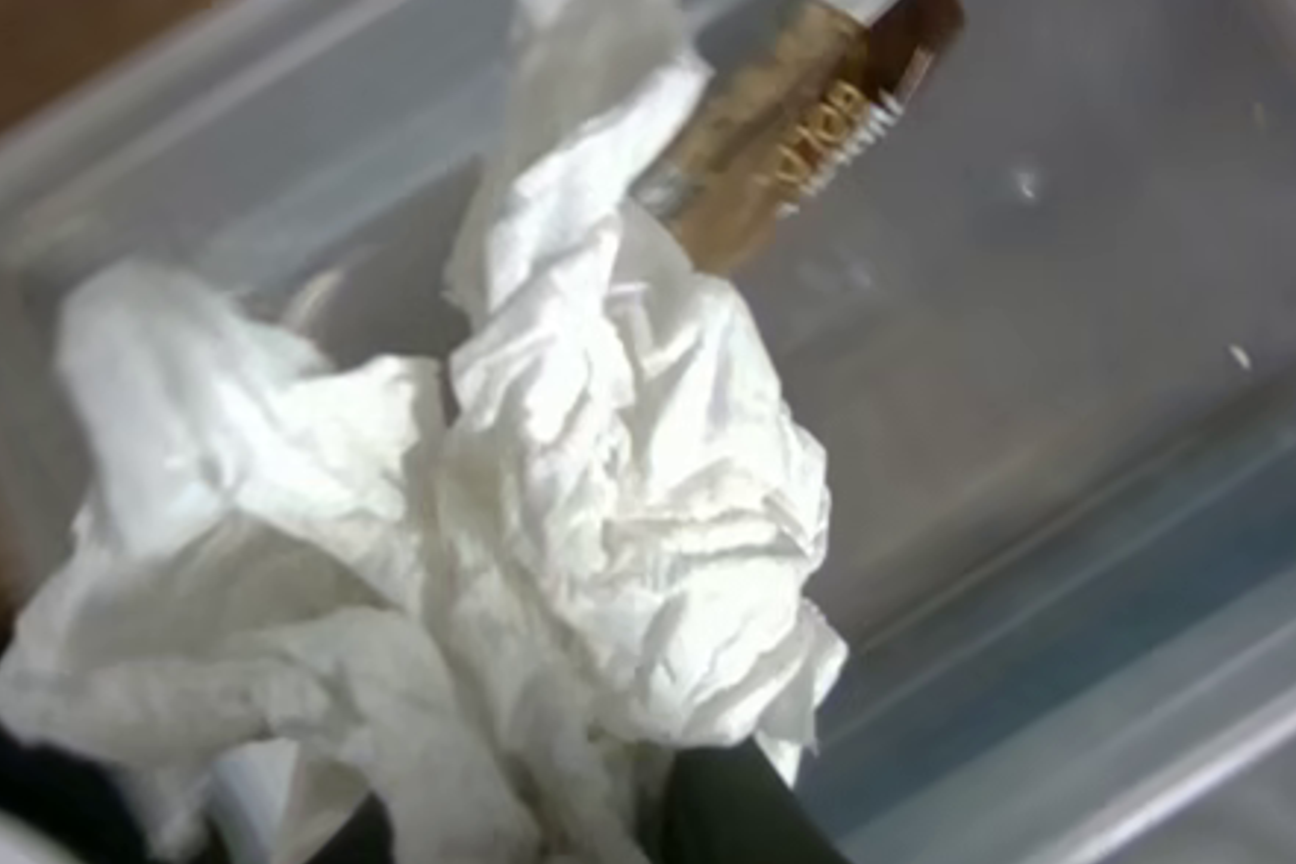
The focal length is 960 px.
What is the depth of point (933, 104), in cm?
26.2
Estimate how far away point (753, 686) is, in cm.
8.6
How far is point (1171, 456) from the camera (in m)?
0.25
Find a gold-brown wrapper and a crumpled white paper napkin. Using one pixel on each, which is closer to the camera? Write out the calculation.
Gold-brown wrapper: at (806, 86), depth ≈ 24.8 cm
Crumpled white paper napkin: at (501, 527), depth ≈ 9.4 cm
Depths: 9.4 < 24.8
Closer: crumpled white paper napkin
